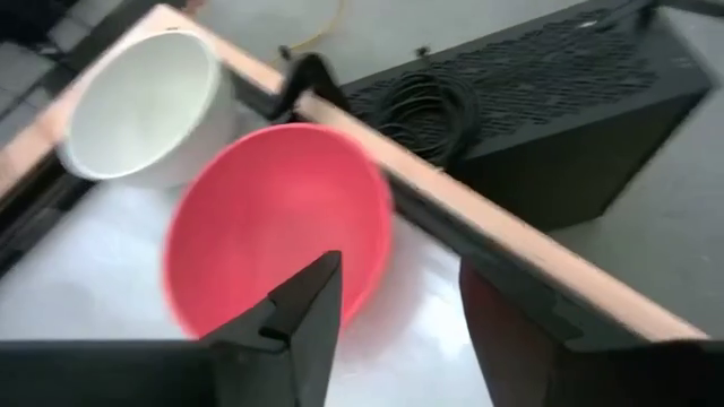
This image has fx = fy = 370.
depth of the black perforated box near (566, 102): 56.2cm
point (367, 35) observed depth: 150.3cm
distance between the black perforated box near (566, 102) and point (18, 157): 73.4cm
